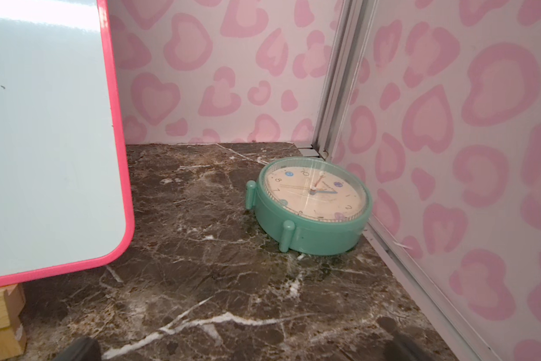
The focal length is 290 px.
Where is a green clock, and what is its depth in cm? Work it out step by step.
Position in the image: (313, 203)
Edge pixels: (245, 199), (370, 212)
Span in the image = √((370 − 245)² + (212 − 199)²) = 126 px
True span ≈ 13.0 cm
Depth = focal length × true span / span in the image = 290 × 13.0 / 126 = 29.9 cm
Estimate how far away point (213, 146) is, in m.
0.463
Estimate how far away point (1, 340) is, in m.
0.186
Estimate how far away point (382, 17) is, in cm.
41.5
